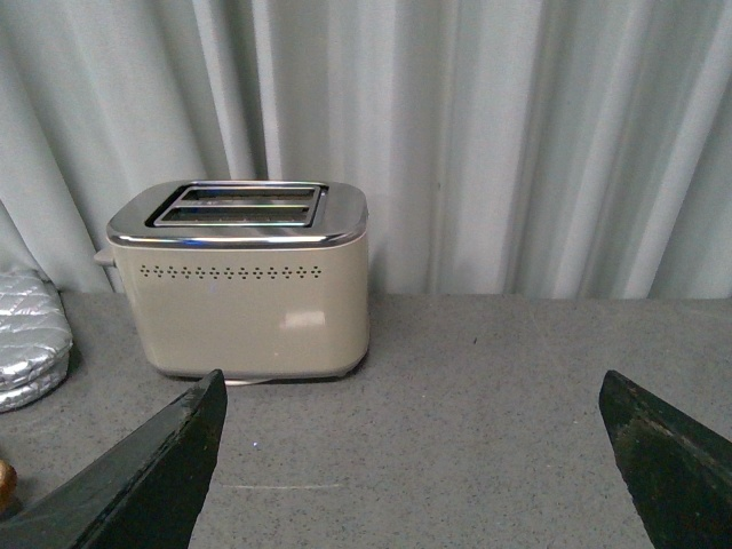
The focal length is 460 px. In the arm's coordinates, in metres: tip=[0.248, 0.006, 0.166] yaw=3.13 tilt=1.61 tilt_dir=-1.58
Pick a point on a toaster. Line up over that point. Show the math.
Toaster: pixel (243, 278)
Going straight down, the gripper lands: below the picture
Offset right in the picture ~ -0.126 m
Offset up in the picture ~ 0.293 m
Picture right, in the arm's axes = (cos(yaw), sin(yaw)) = (cos(3.13), sin(3.13)) = (-1.000, 0.012)
Picture up, in the arm's axes = (-sin(yaw), cos(yaw)) = (-0.012, -1.000)
Move = offset right * picture right + offset up * picture up = -0.126 * (-1.000, 0.012) + 0.293 * (-0.012, -1.000) = (0.122, -0.295) m
New position = tip + move = (0.248, 0.006) + (0.122, -0.295) = (0.370, -0.289) m
Length of the move = sqrt(0.122**2 + (-0.295)**2) = 0.319 m
Lined up already (within 0.02 m)? 0.319 >= 0.02, so no
